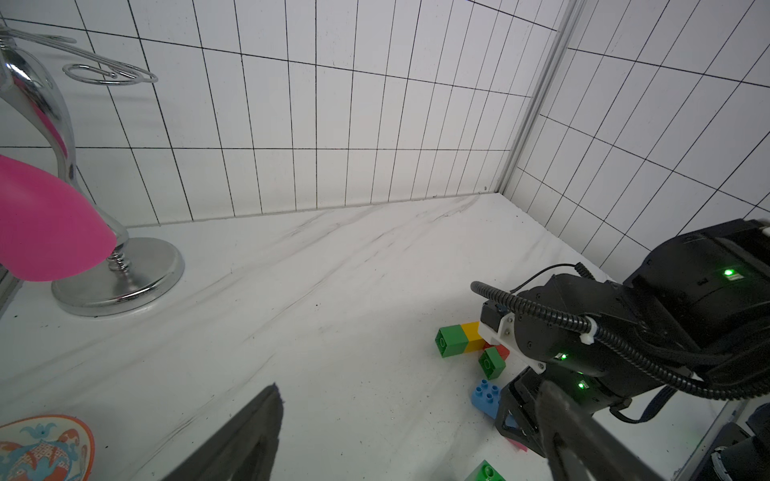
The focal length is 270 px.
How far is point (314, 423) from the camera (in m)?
0.33
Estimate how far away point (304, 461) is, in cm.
29.6
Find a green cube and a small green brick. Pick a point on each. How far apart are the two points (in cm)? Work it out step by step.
Green cube: at (493, 363), depth ~ 40.0 cm
Small green brick: at (450, 338), depth ~ 41.7 cm
Offset in the image plane ~ 6.6 cm
Depth offset = 41.7 - 40.0 = 1.7 cm
Total distance = sqrt(offset in the image plane**2 + depth offset**2) = sqrt(6.6**2 + 1.7**2) = 6.8 cm
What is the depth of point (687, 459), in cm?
37.9
